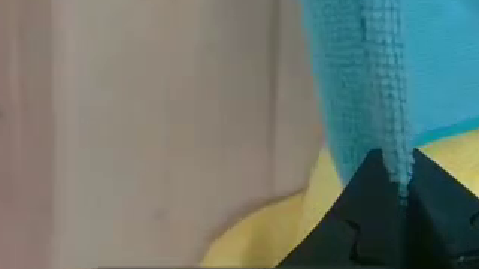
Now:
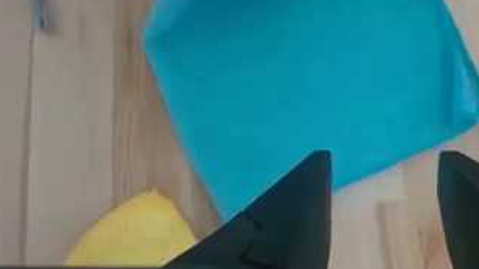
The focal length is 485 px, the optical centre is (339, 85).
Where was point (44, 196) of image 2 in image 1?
[292, 39]
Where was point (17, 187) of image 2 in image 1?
[260, 24]
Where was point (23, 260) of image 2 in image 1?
[268, 115]
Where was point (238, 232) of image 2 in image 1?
on the gripper
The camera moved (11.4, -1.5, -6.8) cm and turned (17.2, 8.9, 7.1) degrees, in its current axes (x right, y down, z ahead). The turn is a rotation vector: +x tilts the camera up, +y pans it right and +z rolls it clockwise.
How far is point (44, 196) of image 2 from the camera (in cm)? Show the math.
In image 1: (292, 39)
Lens distortion: small
With the camera's turn undone = (292, 39) rotated by (-17.2, -8.9, -7.1) degrees = (216, 198)
Disparity in x = 216 - 44 = 172 px
Pixels from centre = 216 - 339 = -123 px
Depth = (focal length × move right - pixels from centre × move ahead) / disparity = (485 × 11.4 - (-123) × (-6.8)) / 172 = (5529 - 836.4) / 172 = 4692.6 / 172 = 27.3 cm
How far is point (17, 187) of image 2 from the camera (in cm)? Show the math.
In image 1: (260, 24)
Lens distortion: too large to triangulate
Depth by eye ≈ 26.4 cm
